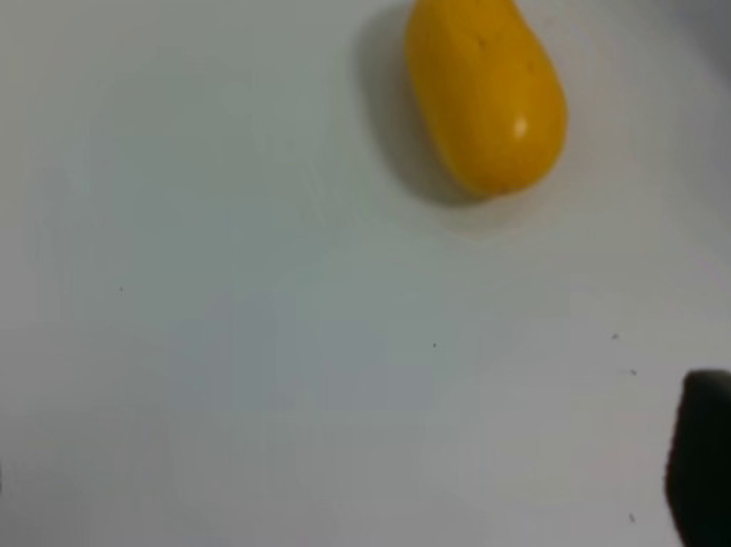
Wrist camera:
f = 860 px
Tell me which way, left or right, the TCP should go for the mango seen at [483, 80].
right
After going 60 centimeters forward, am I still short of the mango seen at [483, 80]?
no
